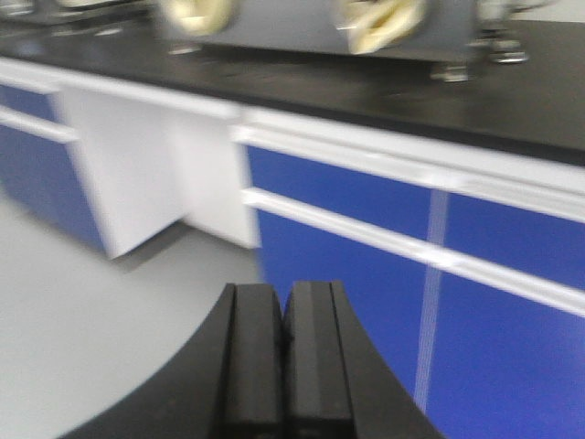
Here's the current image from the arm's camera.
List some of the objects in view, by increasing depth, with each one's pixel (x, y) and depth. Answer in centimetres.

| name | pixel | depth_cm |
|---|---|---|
| blue drawer cabinet | [538, 244] | 60.4 |
| gray metal equipment | [451, 33] | 69.0 |
| cream colored cable bundle | [370, 26] | 70.4 |
| blue drawer cabinet | [386, 203] | 71.6 |
| blue drawer cabinet | [505, 365] | 72.6 |
| blue drawer cabinet | [385, 290] | 80.6 |
| blue drawer cabinet | [36, 104] | 133.1 |
| blue drawer cabinet | [38, 173] | 155.2 |

